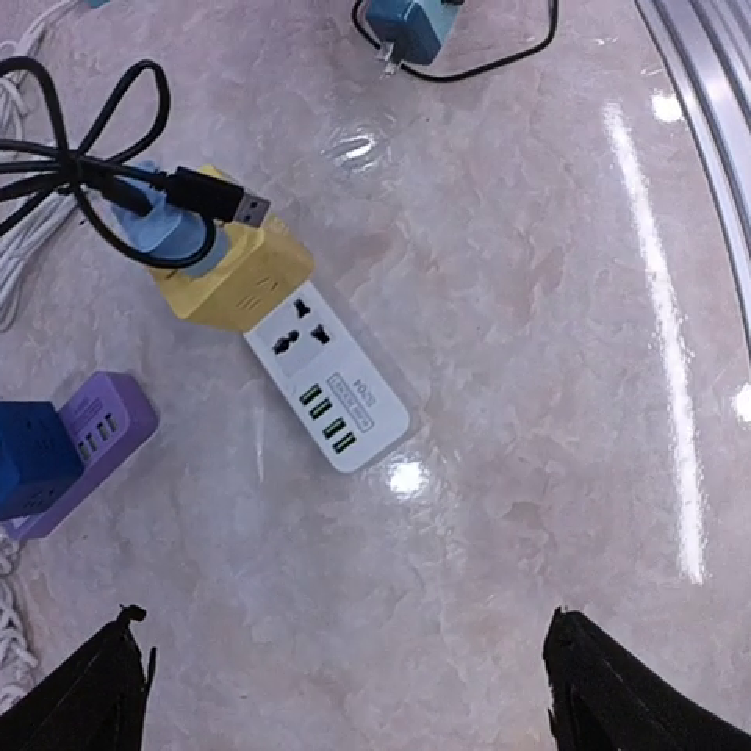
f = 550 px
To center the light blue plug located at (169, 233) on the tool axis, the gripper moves 6.7cm to the left and 4.6cm up.
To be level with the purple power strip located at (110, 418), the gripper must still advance 22.8cm.
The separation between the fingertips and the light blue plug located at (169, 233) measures 17.2cm.
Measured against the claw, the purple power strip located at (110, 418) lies left.
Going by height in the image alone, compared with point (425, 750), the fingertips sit higher.
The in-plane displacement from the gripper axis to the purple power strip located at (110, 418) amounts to 14.6cm to the left and 8.5cm down.
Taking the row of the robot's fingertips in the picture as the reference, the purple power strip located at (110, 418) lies above it.
